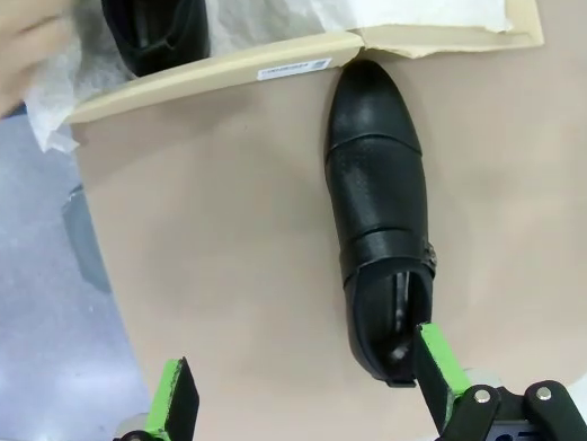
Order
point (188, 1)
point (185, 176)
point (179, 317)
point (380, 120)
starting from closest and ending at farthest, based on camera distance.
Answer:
point (188, 1) → point (380, 120) → point (185, 176) → point (179, 317)

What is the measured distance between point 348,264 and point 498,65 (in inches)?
9.94

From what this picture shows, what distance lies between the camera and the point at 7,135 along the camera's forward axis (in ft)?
3.768

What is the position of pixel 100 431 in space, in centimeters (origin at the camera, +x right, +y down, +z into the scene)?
(-84.6, 94.0, 151.1)

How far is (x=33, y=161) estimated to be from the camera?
1.182 m

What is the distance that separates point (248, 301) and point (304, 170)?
0.457 ft

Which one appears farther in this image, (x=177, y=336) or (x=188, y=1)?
(x=177, y=336)

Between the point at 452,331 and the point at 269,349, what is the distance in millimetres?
205

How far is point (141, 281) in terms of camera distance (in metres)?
0.383

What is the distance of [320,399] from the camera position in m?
0.438

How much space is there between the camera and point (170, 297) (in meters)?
0.390

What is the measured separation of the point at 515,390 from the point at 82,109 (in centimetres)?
58.1

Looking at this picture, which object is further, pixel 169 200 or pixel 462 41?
pixel 169 200

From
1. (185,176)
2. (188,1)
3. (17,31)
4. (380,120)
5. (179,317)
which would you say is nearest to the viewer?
(17,31)

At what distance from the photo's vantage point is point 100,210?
361 millimetres

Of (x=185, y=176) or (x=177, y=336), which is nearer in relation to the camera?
(x=185, y=176)

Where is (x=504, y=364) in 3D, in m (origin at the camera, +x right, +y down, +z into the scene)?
(0.270, 0.182, 0.452)

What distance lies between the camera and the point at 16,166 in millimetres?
1179

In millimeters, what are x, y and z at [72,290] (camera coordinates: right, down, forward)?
(-796, 254, 1319)

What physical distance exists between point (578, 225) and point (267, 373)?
15.97 inches

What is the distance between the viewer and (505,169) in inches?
15.15

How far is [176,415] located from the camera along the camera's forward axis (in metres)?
0.117

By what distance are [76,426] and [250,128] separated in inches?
70.76
